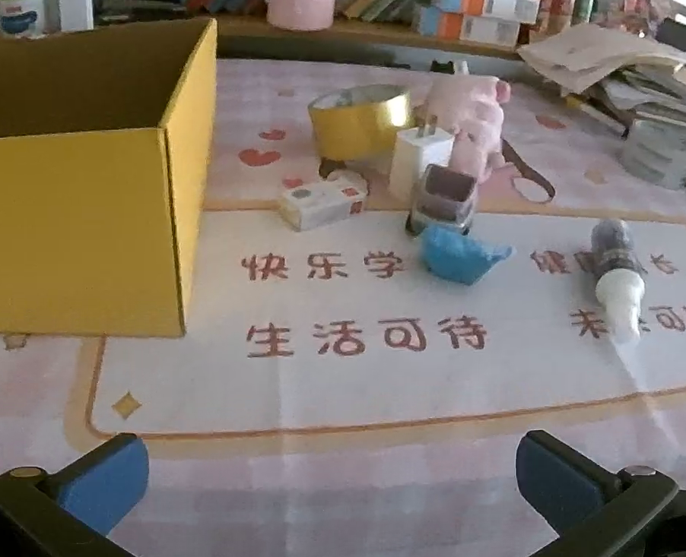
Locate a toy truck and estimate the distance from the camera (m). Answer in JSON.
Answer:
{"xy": [443, 197], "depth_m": 0.363}

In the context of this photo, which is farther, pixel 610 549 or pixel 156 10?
pixel 156 10

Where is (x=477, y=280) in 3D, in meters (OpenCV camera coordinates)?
(0.086, 0.001, 0.356)

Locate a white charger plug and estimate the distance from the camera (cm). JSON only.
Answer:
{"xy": [420, 159], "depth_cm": 39.7}

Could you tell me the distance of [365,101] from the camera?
0.484m

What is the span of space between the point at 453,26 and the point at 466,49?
37 mm

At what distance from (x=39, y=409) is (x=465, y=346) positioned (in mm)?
227

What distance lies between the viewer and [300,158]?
46.4 centimetres

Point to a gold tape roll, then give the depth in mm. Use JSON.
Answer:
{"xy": [361, 121], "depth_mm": 421}

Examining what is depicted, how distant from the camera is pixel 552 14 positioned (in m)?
0.771

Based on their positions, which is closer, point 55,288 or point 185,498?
point 185,498

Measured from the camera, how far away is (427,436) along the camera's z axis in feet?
0.846

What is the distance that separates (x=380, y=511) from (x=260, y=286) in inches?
5.98

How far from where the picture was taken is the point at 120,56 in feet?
1.247

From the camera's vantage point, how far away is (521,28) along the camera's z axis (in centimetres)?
75.3

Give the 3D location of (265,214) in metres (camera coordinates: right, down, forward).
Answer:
(-0.054, -0.044, 0.391)

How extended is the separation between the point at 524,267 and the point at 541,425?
13.6 cm

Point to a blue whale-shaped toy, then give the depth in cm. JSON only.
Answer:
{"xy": [461, 257], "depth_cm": 33.6}

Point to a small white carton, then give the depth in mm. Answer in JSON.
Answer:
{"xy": [325, 202], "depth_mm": 383}

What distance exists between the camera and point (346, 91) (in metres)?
0.487

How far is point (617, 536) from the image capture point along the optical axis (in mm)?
71

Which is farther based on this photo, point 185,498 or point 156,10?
point 156,10

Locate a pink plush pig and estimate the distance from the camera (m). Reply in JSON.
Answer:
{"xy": [472, 117], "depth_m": 0.438}
